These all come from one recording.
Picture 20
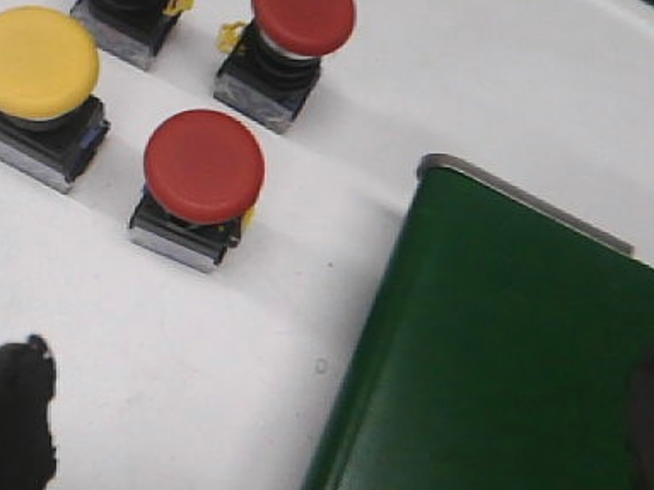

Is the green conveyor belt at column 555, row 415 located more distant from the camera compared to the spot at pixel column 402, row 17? no
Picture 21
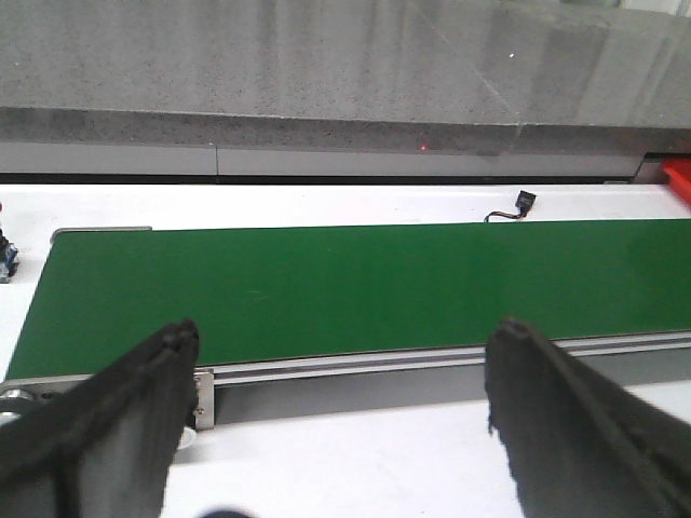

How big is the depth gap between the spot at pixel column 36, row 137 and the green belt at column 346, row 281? 13.3 cm
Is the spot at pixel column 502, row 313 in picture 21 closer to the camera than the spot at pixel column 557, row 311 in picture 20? no
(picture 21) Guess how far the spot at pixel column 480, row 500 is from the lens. 39.1 cm
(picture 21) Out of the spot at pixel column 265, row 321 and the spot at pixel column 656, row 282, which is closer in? the spot at pixel column 265, row 321
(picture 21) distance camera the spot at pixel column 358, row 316 41.8 cm
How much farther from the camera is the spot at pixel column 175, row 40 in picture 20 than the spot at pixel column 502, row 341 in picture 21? 24.6 cm
